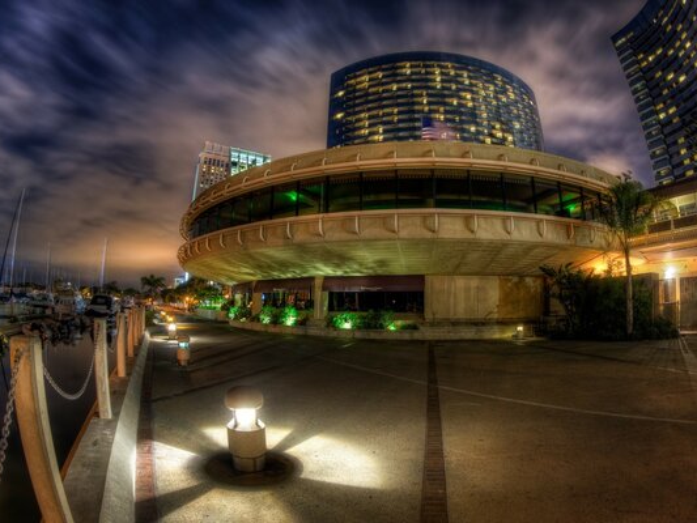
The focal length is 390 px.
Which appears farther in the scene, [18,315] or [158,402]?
[18,315]

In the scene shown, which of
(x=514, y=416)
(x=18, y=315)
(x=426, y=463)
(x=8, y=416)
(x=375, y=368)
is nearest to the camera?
(x=8, y=416)

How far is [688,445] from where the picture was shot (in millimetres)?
5522

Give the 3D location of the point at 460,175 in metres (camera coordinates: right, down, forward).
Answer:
(6.34, -4.82, 21.90)

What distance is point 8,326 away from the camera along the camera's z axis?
42955 millimetres

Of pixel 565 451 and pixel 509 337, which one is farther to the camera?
pixel 509 337

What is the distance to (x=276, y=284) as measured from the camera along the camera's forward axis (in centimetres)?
2972

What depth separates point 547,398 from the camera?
8.44 metres

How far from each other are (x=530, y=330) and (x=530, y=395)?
1519 cm

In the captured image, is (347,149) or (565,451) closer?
(565,451)

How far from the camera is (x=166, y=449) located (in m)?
5.84

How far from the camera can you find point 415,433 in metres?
6.42

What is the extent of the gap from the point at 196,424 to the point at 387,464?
3634 millimetres

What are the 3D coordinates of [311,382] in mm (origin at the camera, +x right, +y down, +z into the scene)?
(-968, 3238, 10569)

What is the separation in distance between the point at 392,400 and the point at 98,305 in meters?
69.6

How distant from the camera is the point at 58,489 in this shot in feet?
10.2

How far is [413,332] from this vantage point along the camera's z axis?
68.3 feet

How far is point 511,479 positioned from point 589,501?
83cm

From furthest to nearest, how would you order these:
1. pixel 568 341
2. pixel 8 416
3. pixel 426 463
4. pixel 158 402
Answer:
pixel 568 341, pixel 158 402, pixel 426 463, pixel 8 416

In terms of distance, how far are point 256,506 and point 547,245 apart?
21.4m

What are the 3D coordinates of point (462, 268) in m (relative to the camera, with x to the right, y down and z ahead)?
(6.84, 0.43, 23.35)

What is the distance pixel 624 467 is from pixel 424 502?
2785 mm

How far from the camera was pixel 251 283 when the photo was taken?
114 ft
